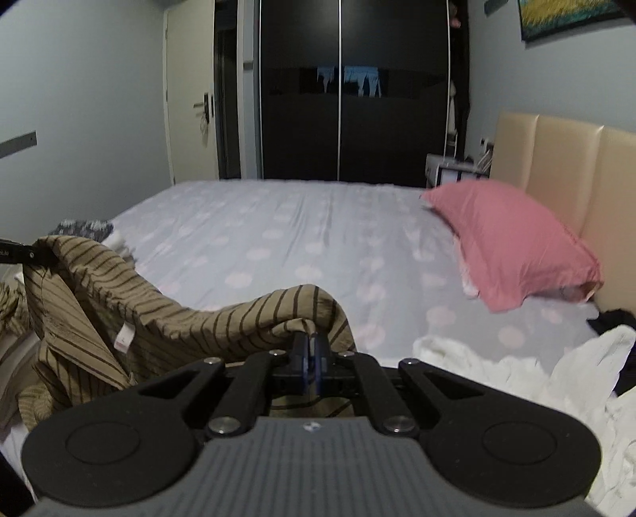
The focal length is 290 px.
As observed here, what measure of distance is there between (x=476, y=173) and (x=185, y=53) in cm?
214.7

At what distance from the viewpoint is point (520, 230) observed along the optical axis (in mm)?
654

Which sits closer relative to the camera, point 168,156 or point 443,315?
point 443,315

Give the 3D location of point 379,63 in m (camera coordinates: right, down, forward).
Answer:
(0.467, -1.405, 1.667)

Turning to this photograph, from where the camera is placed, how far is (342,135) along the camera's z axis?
77.69 inches

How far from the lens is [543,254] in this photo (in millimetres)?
588

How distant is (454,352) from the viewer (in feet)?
1.435

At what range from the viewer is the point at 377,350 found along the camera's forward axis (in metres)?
0.502

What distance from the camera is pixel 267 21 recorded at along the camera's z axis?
5.330ft

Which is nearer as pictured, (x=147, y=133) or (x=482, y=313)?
(x=482, y=313)

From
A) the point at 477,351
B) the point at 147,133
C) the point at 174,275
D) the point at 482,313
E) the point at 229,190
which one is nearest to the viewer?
the point at 477,351

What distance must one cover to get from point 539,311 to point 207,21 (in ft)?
7.966

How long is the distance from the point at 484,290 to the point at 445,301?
0.116 meters

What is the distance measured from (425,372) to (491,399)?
0.084ft

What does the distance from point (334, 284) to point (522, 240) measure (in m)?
0.513

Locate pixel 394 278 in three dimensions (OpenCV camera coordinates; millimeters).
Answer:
(200, 28, 704)

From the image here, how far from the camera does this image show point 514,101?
1064 millimetres

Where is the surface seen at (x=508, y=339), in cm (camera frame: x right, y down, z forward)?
(40.4, 14.7, 50.2)

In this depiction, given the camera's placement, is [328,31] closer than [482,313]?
No

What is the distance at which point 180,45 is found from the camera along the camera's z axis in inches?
63.90

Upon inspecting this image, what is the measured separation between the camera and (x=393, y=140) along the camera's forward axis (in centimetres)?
190.1

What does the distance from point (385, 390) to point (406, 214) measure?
3.596ft

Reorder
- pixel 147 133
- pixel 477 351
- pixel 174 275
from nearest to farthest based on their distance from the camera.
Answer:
1. pixel 477 351
2. pixel 174 275
3. pixel 147 133
